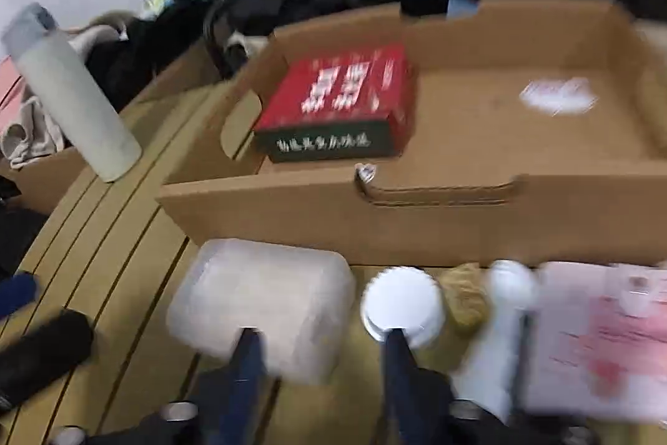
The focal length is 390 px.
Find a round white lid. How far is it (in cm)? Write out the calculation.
Pixel: (403, 299)
Edge pixels: (362, 298), (443, 313)
Apparent size = sqrt((443 - 362)^2 + (313 - 298)^2) = 82 px
Physical size: about 3.8 cm
Depth = focal length * physical size / apparent size = 390 * 3.8 / 82 = 18.1 cm
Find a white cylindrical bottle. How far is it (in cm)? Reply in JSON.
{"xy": [53, 70], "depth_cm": 27.8}
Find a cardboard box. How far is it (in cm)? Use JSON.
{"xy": [632, 177], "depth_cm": 10.4}
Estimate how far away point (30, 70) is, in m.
0.26
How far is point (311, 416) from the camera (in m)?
0.16
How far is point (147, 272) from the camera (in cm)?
26.7
